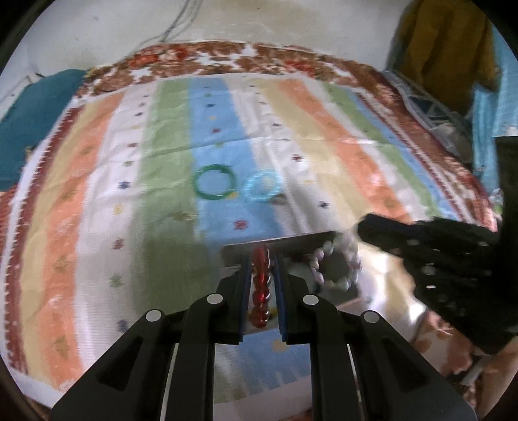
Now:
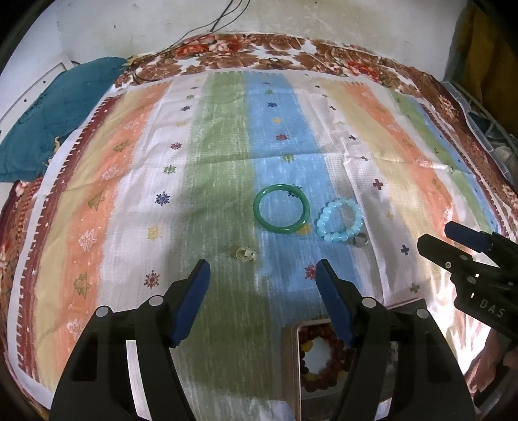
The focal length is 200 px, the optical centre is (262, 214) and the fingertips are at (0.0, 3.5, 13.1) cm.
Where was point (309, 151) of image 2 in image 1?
[238, 139]
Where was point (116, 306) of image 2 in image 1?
[90, 272]
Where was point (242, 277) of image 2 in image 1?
[185, 233]
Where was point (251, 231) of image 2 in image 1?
[191, 200]
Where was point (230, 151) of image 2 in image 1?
[175, 145]
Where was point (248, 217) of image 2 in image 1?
[189, 191]
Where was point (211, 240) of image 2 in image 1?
[161, 210]
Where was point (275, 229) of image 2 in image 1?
[210, 197]
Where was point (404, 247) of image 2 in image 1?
[323, 203]
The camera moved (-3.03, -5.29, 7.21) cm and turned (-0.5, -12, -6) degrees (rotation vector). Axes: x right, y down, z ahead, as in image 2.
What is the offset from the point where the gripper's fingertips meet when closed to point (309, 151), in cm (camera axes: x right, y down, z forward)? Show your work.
Match in image 1: (238, 139)
Lens distortion: too large to triangulate
Depth by eye ≈ 31.4 cm
Right of the camera ≈ 7.9 cm
Down from the camera ≈ -10.4 cm
Offset = (right, down, depth) − fingertips = (7.9, -10.4, 31.4) − (0.0, 3.5, 13.1) = (7.9, -13.9, 18.3) cm
Between the fingers? no
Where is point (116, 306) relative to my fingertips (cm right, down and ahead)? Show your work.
Match in image 1: (90, 272)
Lens distortion: too large to triangulate
Depth by eye ≈ 17.1 cm
Right of the camera ≈ -17.5 cm
Down from the camera ≈ 11.0 cm
Offset = (right, down, depth) − fingertips = (-17.5, 11.0, 17.1) − (0.0, 3.5, 13.1) = (-17.5, 7.5, 4.0) cm
Between the fingers? no
